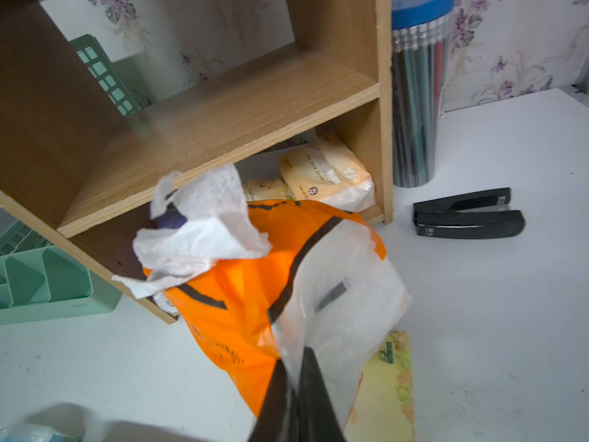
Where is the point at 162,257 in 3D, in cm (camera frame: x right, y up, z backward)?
(-4.7, -1.2, -8.8)

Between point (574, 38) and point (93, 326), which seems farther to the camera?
point (574, 38)

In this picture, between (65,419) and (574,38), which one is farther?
(574,38)

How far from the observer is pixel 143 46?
0.458 metres

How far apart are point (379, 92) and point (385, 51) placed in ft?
0.095

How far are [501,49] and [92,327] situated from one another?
30.36 inches

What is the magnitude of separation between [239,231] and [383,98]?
20.3cm

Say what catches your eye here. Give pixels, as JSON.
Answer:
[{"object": "orange tissue pack", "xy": [233, 307]}]

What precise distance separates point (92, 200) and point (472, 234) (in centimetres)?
39.1

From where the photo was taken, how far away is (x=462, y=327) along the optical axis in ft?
0.766

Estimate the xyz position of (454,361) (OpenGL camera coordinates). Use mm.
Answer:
(138, -114, -218)

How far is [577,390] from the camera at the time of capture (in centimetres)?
18.8

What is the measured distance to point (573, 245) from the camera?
25.4cm

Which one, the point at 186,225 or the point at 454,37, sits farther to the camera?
the point at 454,37

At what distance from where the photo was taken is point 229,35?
1.465ft

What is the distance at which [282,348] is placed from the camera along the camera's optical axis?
75 mm

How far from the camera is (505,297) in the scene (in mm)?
240

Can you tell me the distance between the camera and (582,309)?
0.219m
